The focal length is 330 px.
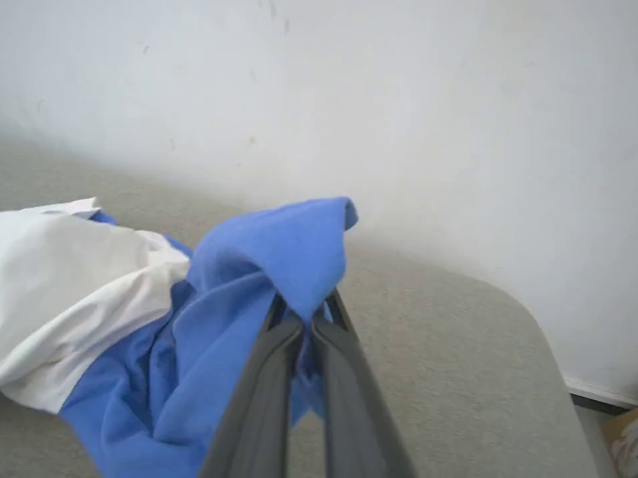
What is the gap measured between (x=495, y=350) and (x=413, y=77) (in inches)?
12.23

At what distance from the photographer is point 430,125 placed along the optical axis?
0.40 metres

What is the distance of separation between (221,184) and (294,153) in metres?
0.14

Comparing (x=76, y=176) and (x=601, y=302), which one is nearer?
(x=76, y=176)

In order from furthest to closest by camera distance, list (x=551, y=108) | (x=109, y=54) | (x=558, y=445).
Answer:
(x=109, y=54) > (x=551, y=108) > (x=558, y=445)

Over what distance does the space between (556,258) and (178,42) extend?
1.954 ft

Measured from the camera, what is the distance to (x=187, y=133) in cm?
46.9

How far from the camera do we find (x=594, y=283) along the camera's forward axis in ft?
1.67

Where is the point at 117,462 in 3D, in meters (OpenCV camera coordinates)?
(-0.104, 0.116, 0.162)

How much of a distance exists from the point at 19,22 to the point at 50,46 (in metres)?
0.05

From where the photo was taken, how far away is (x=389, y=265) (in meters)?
0.40

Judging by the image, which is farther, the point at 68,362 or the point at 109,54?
the point at 109,54

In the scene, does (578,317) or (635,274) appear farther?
(578,317)

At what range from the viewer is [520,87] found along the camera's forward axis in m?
0.35

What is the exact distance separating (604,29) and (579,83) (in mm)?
51

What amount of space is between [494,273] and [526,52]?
1.063 ft

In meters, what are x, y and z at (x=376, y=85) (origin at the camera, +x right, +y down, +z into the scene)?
(0.065, -0.177, 0.380)

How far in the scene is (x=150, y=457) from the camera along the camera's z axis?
16.2cm

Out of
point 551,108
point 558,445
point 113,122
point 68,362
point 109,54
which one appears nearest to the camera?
point 68,362

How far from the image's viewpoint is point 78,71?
0.44m

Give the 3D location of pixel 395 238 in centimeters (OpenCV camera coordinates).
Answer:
(11.8, 0.0, 52.2)

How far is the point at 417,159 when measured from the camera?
16.96 inches

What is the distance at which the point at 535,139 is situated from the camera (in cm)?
38.7
